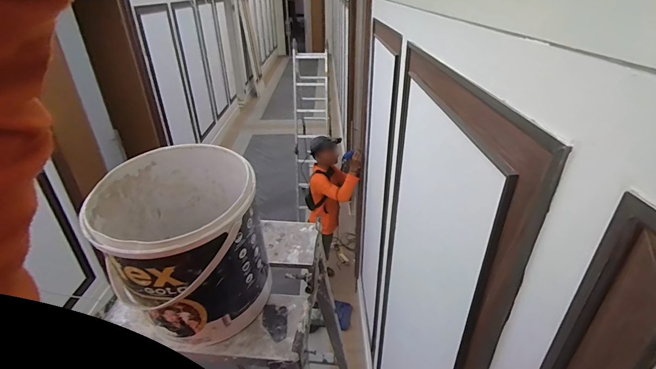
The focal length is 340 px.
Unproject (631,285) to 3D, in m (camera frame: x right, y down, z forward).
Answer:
(0.305, 0.102, 0.345)

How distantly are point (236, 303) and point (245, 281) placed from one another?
0.028 meters

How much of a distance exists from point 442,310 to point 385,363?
0.443 metres

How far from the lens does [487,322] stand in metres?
0.642

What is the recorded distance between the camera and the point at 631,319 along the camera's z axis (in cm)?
34.6

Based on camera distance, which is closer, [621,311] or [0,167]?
[0,167]

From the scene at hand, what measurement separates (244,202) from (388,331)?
6.110 ft

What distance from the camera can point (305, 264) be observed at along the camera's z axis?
52.7cm

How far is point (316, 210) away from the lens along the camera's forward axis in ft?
9.461

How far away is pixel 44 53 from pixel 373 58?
223.9 cm

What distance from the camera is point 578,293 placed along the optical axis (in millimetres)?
402

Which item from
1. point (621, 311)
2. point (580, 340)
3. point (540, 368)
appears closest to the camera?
point (621, 311)

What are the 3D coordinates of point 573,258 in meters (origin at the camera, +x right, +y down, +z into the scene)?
(0.294, 0.088, 0.410)

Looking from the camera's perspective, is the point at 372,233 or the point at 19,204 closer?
the point at 19,204

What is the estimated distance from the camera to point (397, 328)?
2028 mm

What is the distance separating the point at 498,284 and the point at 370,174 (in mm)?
2140

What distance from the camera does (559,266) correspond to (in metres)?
0.435

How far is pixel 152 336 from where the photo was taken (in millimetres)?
448

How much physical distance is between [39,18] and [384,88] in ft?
7.484

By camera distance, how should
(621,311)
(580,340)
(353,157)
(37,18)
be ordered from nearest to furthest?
(37,18) < (621,311) < (580,340) < (353,157)

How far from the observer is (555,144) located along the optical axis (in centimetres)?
43.8

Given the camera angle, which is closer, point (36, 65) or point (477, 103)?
point (36, 65)

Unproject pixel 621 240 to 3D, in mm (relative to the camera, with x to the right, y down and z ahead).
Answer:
(296, 56, 347)
